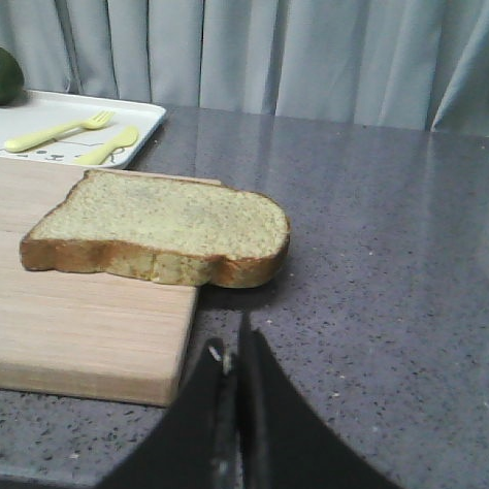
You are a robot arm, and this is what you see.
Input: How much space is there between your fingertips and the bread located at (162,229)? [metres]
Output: 0.181 m.
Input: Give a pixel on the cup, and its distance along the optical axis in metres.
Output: No cup in view, so I can't say.
